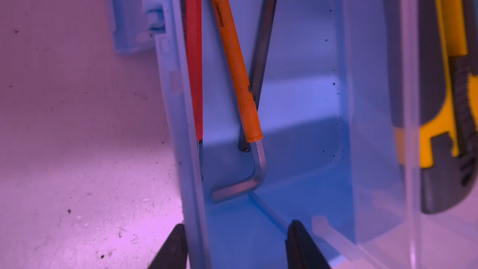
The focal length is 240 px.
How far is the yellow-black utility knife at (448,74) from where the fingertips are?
roughly 3.7 inches
